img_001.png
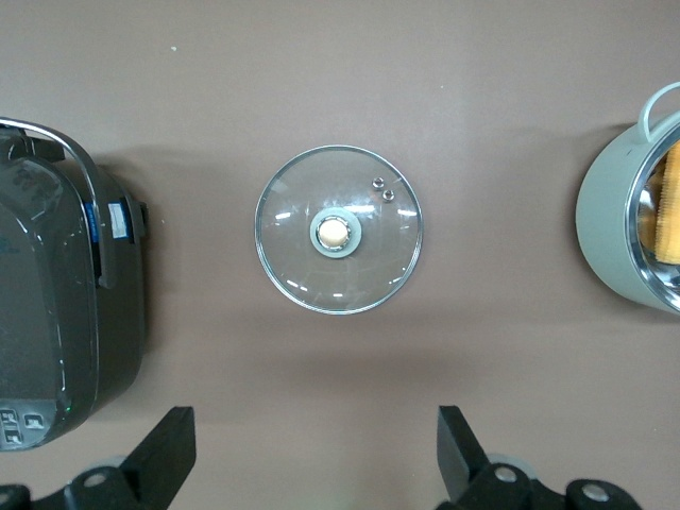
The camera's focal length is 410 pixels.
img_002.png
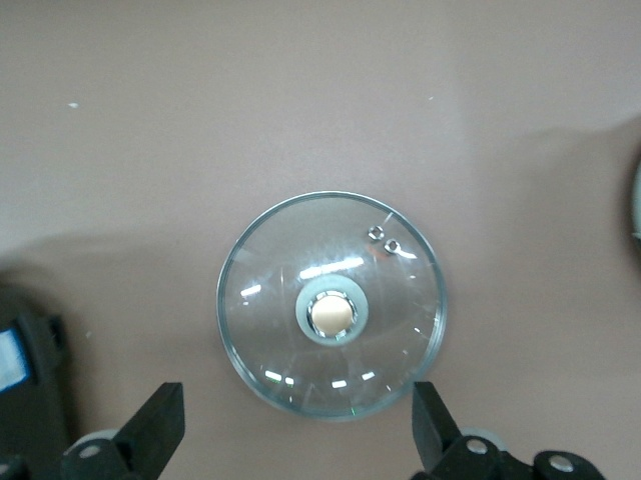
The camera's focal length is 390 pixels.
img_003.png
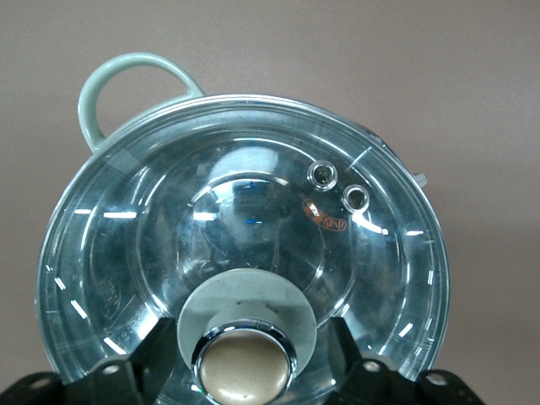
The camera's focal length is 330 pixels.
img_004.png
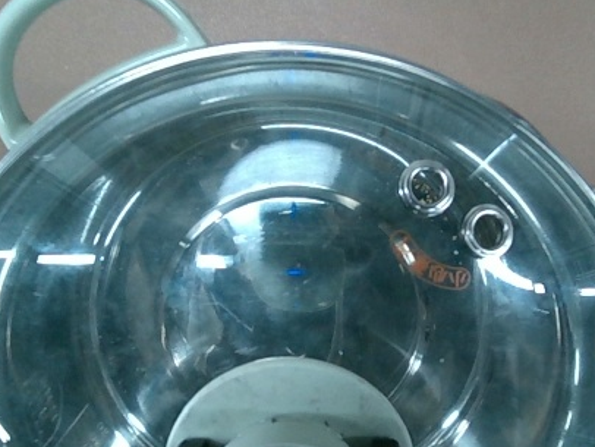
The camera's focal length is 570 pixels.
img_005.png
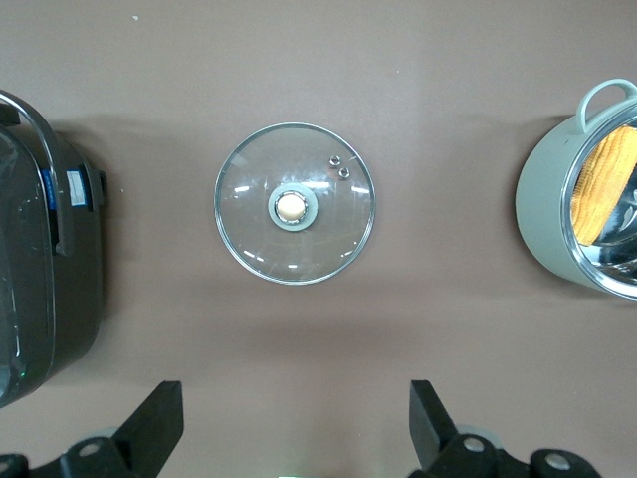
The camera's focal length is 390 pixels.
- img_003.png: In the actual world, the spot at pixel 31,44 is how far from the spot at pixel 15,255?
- It's about 7.8 inches.
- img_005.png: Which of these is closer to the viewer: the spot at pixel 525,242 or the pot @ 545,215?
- Closer: the pot @ 545,215
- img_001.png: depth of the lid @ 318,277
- Around 23.8 inches.
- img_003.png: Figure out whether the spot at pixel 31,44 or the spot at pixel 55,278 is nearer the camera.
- The spot at pixel 55,278 is in front.
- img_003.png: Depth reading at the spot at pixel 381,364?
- The spot at pixel 381,364 sits about 4.3 inches away.
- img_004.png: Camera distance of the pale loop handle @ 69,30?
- The camera is 11.7 inches from the pale loop handle @ 69,30.
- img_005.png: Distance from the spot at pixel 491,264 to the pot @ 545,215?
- Approximately 5.0 inches.
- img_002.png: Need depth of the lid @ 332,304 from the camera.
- Somewhere near 14.7 inches.
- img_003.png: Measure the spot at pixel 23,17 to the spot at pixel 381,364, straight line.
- I'd say 14.6 inches.
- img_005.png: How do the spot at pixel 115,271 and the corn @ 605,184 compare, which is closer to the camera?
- The corn @ 605,184 is nearer the lens.
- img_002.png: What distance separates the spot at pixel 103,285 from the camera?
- Roughly 16.3 inches.
